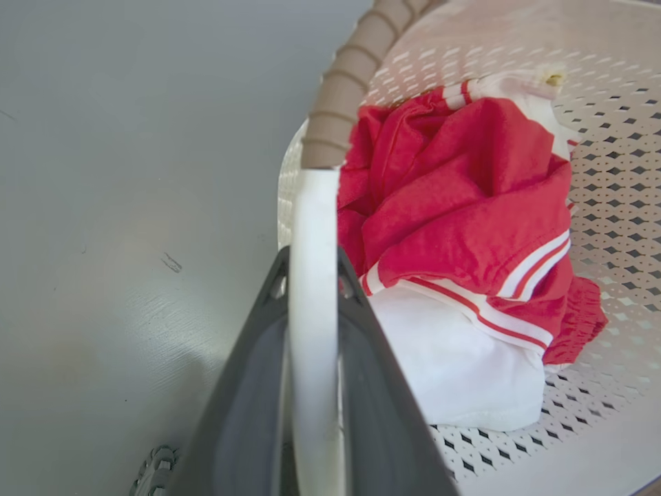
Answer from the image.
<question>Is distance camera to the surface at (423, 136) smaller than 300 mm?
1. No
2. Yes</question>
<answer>2. Yes</answer>
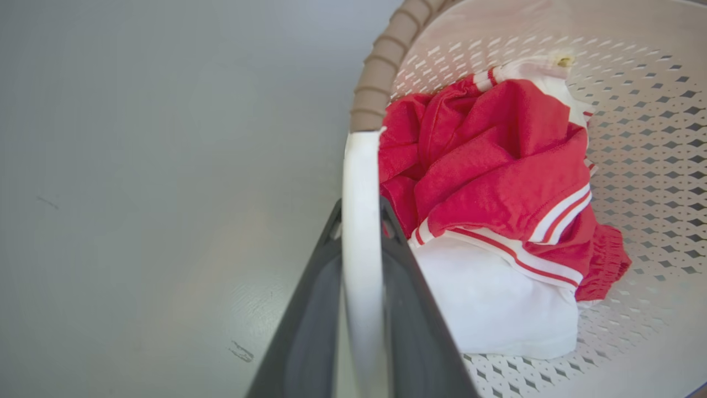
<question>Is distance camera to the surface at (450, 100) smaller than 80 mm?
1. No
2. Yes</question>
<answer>1. No</answer>
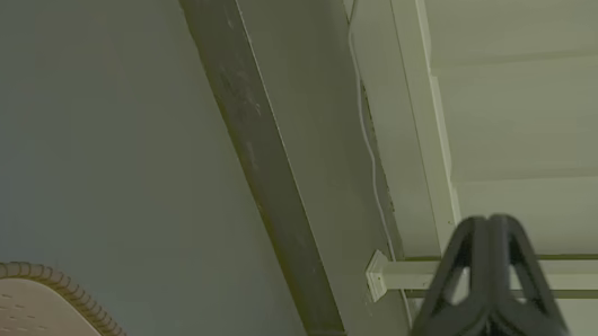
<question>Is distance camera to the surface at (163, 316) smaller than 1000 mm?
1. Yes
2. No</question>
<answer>1. Yes</answer>
